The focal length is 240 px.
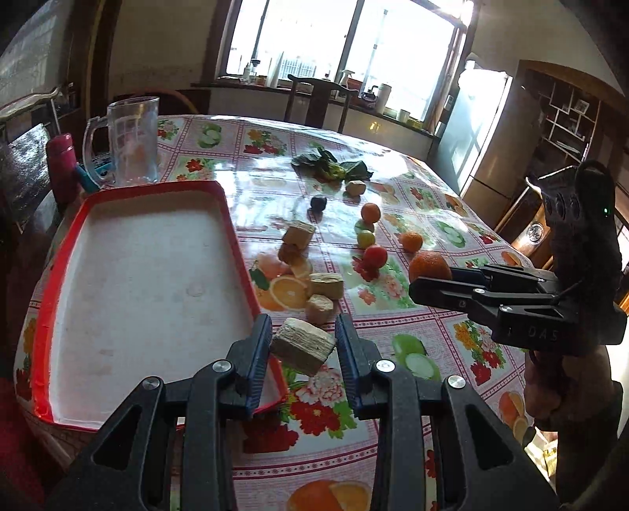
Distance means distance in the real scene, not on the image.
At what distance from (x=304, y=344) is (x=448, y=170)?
1.888 m

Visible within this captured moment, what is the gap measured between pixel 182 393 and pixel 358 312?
0.670 feet

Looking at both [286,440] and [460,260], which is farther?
[460,260]

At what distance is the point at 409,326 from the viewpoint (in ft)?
0.798

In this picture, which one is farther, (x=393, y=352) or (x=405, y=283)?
(x=405, y=283)

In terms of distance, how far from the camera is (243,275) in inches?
8.97

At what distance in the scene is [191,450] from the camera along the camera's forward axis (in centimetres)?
4.1

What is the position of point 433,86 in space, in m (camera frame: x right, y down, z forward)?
(1.078, -1.411, 1.400)

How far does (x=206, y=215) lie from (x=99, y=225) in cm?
15.7

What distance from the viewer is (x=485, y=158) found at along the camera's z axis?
113.0 centimetres

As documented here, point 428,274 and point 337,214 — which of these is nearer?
point 428,274

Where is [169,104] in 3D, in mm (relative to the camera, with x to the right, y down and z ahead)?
(-925, -1069, 1249)

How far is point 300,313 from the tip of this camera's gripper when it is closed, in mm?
101

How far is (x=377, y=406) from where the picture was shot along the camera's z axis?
6.6 cm

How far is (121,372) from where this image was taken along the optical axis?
0.136 m

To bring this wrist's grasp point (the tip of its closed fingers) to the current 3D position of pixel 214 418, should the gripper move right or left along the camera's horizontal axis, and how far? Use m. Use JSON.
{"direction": "left", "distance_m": 0.025}

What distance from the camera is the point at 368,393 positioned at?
0.071m

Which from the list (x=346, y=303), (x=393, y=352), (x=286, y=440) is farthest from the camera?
(x=346, y=303)

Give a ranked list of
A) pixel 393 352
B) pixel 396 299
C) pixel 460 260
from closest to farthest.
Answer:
pixel 393 352
pixel 396 299
pixel 460 260

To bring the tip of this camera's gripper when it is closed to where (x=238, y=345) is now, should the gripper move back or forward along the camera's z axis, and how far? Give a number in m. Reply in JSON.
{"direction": "back", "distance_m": 0.037}

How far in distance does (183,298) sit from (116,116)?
26.2cm

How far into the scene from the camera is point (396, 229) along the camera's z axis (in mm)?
399

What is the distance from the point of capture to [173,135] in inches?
16.10

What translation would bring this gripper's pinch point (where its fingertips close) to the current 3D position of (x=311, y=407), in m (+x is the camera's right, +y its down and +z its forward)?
(0.008, 0.081, 0.032)

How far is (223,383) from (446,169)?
6.436 feet

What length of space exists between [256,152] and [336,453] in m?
0.508

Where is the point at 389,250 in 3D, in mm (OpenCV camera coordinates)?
(130, -10, 343)
